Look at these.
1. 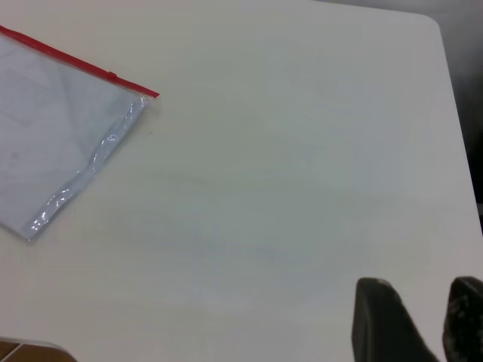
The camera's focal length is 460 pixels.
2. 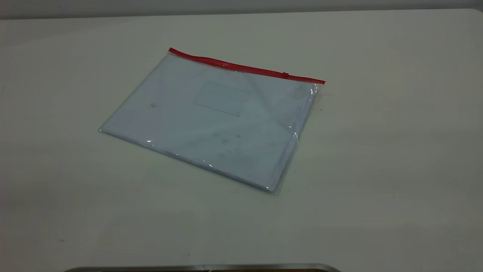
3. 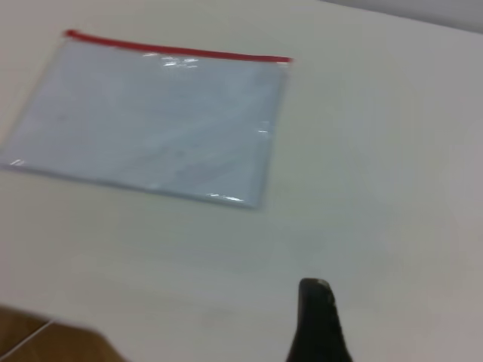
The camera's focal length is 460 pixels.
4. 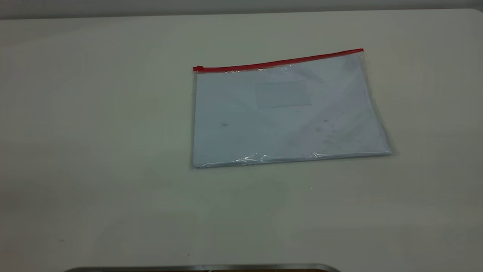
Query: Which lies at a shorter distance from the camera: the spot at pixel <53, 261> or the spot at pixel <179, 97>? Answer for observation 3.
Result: It's the spot at pixel <53, 261>.
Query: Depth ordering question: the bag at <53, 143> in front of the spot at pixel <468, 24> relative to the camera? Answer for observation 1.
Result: yes
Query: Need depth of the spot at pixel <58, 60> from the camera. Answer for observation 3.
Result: The depth is 63.0 centimeters.
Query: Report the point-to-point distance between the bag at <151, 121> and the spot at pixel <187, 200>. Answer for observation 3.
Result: About 12.5 centimeters, straight-line.
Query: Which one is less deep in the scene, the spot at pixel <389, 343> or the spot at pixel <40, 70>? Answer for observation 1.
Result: The spot at pixel <389, 343> is in front.
